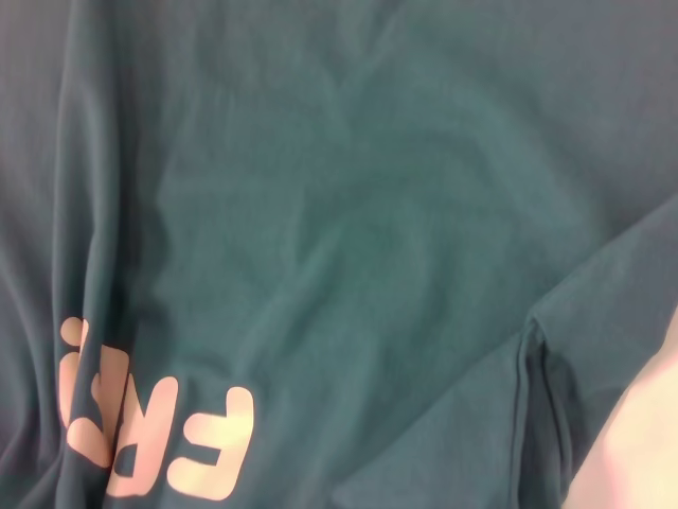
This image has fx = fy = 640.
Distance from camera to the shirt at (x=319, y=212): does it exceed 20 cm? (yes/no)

Yes.

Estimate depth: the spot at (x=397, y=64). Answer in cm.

28.1

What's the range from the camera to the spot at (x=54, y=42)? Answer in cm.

35.1

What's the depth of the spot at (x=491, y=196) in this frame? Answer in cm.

25.5

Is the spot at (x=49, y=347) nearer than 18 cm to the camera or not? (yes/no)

No.

